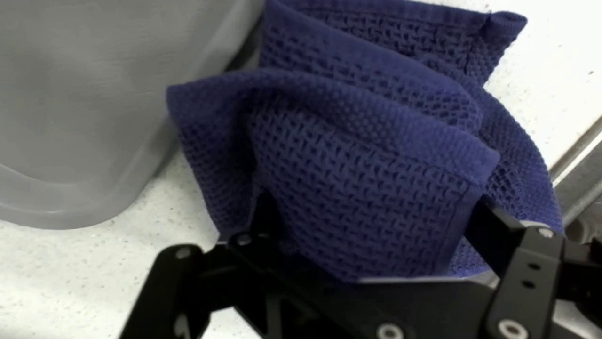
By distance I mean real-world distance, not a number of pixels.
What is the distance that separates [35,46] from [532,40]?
232mm

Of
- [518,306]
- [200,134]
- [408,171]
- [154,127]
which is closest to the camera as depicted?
[518,306]

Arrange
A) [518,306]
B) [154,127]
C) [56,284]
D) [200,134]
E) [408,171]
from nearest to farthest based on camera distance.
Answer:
[518,306], [408,171], [200,134], [154,127], [56,284]

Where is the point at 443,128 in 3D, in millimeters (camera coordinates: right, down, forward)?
(49, -13, 120)

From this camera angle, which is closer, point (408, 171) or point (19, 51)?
point (408, 171)

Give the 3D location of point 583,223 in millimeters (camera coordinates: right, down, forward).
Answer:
(185, 38, 228)

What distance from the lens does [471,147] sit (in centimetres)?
12.4

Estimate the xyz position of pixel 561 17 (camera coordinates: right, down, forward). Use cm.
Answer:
(12.1, -7.0, 16.2)

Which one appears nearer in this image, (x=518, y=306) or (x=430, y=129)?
(x=518, y=306)

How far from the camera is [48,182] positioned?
0.616 feet

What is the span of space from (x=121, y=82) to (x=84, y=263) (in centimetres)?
13.0

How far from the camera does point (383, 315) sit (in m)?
0.072

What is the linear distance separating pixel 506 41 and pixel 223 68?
0.405 feet

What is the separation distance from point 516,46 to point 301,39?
0.113m

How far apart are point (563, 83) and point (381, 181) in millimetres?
134

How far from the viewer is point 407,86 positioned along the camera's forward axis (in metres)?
0.129

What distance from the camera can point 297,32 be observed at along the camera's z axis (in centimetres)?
12.6

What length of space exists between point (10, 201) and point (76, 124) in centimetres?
5.8

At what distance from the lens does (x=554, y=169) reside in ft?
0.674

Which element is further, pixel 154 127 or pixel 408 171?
pixel 154 127

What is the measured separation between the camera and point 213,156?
0.148m

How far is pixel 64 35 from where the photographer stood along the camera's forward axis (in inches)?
5.99

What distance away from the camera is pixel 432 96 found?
12.9cm
